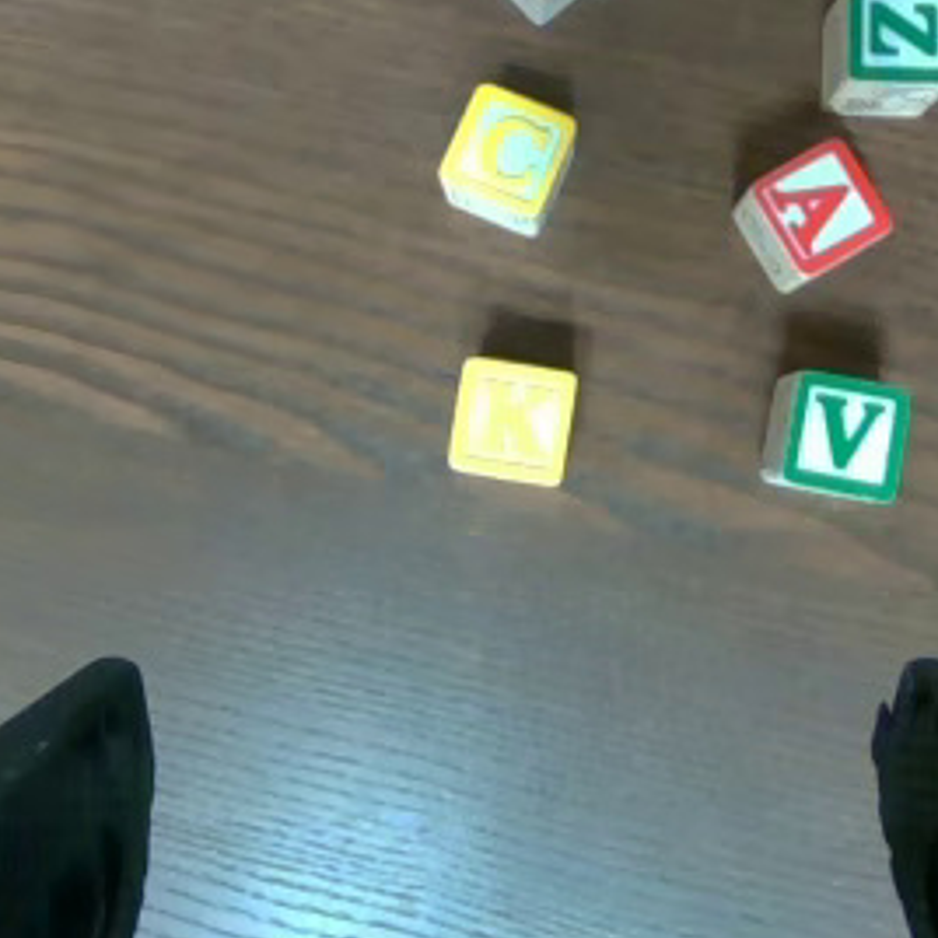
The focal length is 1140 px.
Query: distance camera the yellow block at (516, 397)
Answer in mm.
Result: 300 mm.
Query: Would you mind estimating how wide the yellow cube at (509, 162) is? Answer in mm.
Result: 31 mm.
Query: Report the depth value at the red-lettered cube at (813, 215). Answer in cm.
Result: 30.4 cm.
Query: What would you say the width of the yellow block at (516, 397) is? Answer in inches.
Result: 1.2 in.
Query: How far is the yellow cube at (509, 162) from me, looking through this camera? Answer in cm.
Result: 30.8 cm.
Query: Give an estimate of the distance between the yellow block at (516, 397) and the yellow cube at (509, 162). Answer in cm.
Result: 6.3 cm.
